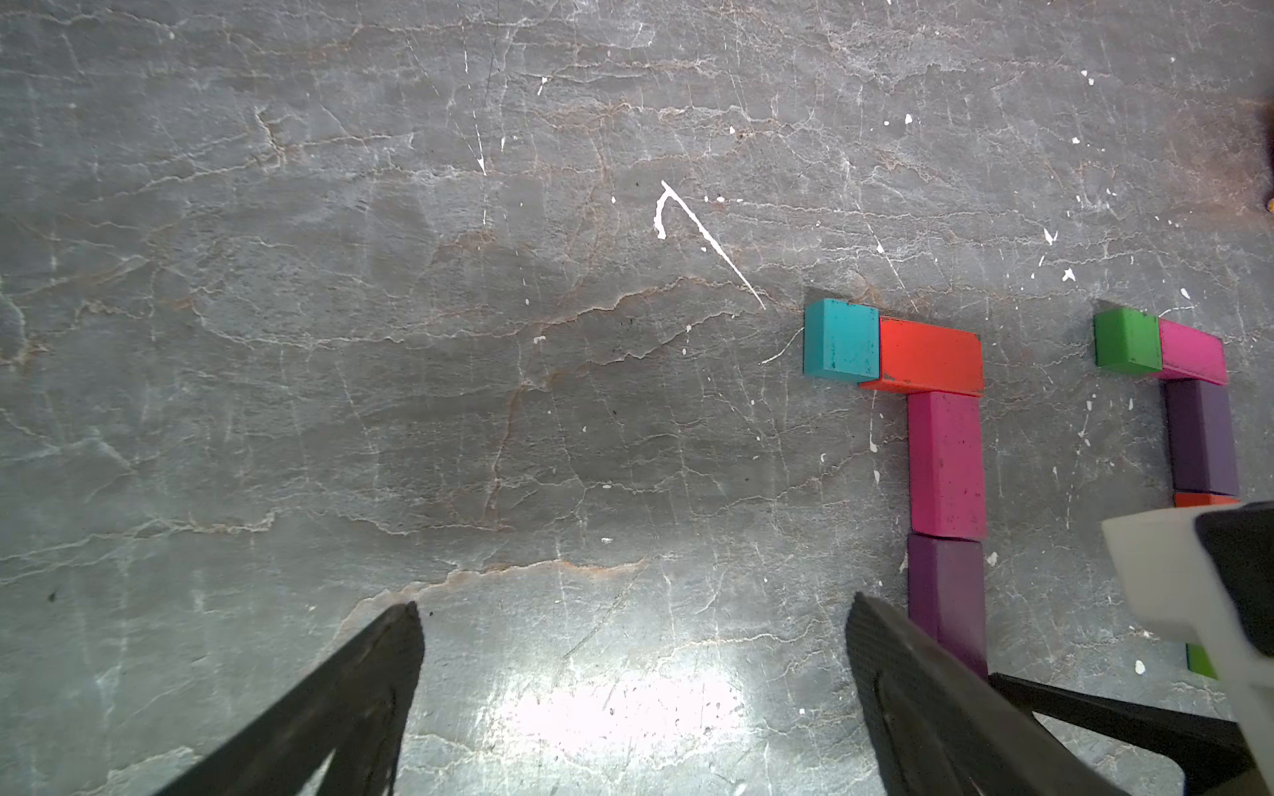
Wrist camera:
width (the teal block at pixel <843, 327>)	3 centimeters
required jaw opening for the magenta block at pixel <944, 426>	3 centimeters
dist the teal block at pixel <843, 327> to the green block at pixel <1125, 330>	19 centimeters
